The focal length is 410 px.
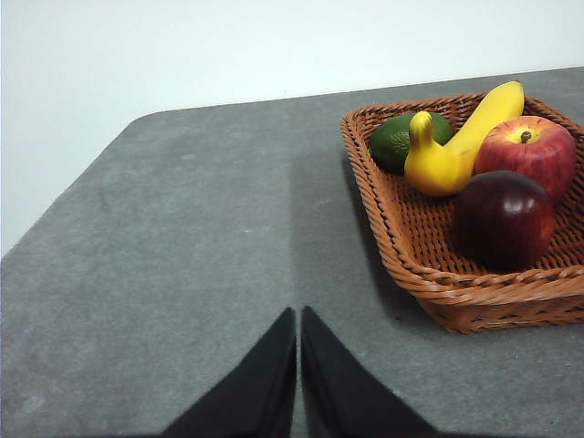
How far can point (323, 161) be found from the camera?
484 mm

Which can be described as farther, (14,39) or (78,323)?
(14,39)

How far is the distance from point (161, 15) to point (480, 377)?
2.132 ft

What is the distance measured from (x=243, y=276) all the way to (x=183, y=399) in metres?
0.105

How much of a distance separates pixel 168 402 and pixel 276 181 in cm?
26.8

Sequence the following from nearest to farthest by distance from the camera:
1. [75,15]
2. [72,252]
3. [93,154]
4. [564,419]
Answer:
[564,419]
[72,252]
[75,15]
[93,154]

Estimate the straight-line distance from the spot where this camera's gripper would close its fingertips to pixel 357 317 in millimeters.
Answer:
162

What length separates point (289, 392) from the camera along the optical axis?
0.341 ft

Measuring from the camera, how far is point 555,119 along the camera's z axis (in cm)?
36.6

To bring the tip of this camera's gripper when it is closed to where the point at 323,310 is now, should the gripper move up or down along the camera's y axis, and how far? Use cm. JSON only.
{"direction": "down", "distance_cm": 3.3}

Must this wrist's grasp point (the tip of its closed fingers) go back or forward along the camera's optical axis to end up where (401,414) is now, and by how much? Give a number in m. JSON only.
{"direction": "back", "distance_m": 0.052}

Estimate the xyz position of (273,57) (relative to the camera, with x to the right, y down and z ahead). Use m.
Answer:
(-0.042, -0.264, 0.678)

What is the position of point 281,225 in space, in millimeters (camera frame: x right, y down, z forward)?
(-16, 6, 379)

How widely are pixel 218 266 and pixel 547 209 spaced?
238 mm

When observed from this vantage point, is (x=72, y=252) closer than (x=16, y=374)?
No

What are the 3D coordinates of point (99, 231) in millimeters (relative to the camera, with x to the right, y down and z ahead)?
(-191, 11, 400)

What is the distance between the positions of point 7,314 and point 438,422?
309 millimetres

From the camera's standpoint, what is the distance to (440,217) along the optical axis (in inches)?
13.61

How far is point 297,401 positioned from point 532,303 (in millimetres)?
138

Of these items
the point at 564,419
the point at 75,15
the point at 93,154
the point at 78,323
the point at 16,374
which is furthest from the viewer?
the point at 93,154

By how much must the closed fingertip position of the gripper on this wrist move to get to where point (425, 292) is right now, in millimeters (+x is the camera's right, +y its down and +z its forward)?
(63, 7, 87)

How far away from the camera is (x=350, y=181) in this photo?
438 mm

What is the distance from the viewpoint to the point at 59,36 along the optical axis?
646 mm

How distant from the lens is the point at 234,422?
0.228ft

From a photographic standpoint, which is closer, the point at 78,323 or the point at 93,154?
the point at 78,323

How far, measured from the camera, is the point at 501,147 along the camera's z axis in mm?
312

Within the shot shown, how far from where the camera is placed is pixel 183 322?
289mm
